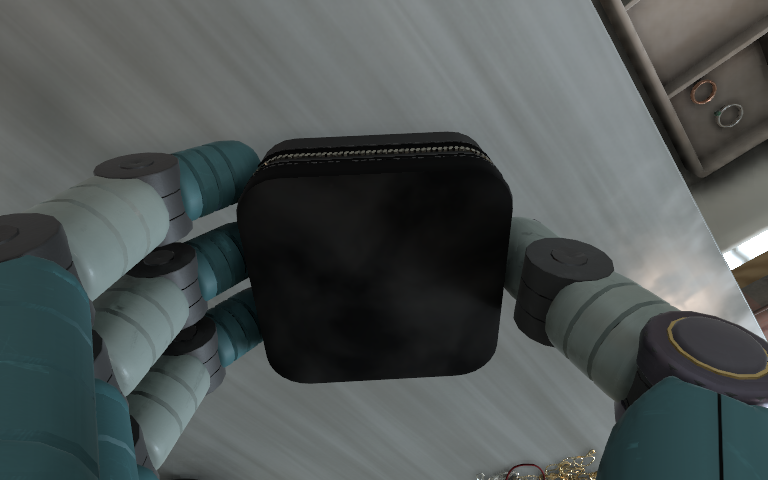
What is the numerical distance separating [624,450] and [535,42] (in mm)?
191

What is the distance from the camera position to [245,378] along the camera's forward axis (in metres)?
0.331

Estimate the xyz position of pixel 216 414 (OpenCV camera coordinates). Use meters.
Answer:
(-0.131, 0.137, 0.349)

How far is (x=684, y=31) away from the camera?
34.0 centimetres

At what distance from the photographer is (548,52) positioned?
22.4cm

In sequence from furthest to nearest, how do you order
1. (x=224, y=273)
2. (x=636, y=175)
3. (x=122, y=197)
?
1. (x=636, y=175)
2. (x=224, y=273)
3. (x=122, y=197)

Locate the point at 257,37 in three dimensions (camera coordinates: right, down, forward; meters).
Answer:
(-0.062, -0.099, 0.218)

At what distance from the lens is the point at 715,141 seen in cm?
38.4

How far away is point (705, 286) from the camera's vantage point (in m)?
0.298

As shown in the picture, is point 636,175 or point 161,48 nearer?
point 161,48

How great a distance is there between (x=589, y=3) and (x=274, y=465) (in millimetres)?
400

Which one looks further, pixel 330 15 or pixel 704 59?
pixel 704 59

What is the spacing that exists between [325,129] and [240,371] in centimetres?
19.3

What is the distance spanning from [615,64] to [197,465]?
1.391 ft

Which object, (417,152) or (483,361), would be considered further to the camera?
(483,361)

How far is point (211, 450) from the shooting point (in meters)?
0.370

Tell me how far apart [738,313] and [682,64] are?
0.195m

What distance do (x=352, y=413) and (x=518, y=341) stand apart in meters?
0.141

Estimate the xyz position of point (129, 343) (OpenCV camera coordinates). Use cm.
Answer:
(-7.7, 3.1, 13.5)

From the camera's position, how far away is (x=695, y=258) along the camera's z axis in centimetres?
28.7

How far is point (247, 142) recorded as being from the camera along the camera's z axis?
0.799ft

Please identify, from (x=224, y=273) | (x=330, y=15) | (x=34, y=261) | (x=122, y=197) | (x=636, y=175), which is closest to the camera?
(x=34, y=261)

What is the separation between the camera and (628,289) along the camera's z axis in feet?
0.477
